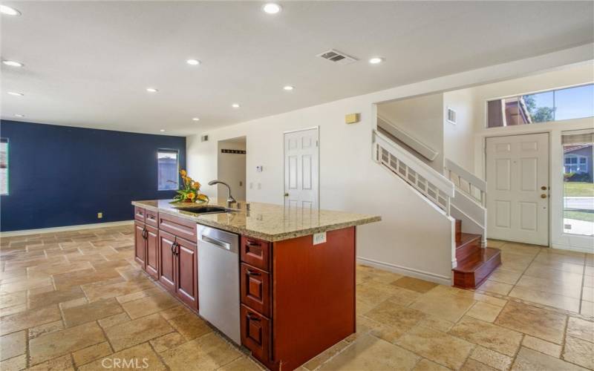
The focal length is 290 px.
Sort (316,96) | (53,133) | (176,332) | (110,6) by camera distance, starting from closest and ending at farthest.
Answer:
1. (110,6)
2. (176,332)
3. (316,96)
4. (53,133)

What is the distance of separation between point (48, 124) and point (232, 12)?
6.68 meters

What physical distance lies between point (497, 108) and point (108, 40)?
6382 mm

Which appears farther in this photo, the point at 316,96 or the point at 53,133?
the point at 53,133

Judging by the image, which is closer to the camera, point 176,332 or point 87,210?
point 176,332

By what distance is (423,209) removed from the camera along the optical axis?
355cm

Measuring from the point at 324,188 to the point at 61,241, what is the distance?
5168mm

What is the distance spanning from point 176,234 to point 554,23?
11.8ft

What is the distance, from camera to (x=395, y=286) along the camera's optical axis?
3322 millimetres

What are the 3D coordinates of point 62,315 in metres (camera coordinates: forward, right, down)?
(2.62, -2.11, 1.17)

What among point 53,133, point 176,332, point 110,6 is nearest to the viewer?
point 110,6

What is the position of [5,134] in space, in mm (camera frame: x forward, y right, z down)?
(6023, -6018, -1050)

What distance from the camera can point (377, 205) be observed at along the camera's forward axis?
13.0ft

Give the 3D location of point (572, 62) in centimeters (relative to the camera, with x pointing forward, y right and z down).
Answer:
(266, 251, -112)

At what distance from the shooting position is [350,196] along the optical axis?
14.0 ft

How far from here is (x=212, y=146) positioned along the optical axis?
737 cm

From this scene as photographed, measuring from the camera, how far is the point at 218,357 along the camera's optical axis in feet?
6.61

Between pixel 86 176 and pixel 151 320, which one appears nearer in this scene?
pixel 151 320

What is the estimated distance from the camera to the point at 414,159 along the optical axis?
3.72m

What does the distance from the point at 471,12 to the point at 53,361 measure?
375 centimetres

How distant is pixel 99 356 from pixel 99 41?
2.47 meters

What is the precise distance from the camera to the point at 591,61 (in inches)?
106

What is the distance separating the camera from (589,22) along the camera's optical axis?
220cm
